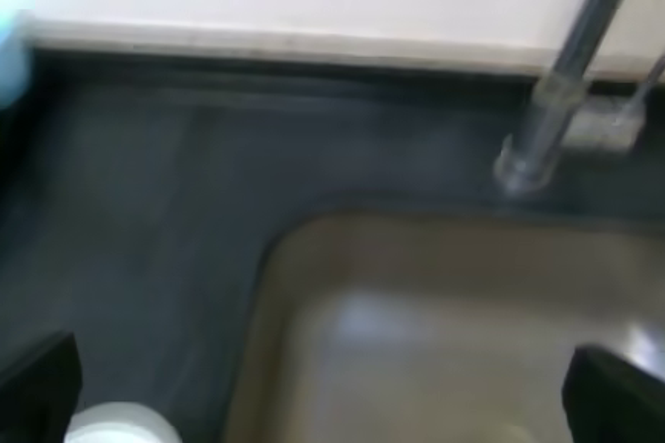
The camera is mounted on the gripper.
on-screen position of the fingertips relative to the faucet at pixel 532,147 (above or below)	Below
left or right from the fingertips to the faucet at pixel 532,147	Right
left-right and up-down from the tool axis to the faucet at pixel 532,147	Right 7 in and down 4 in
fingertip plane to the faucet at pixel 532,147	12 in
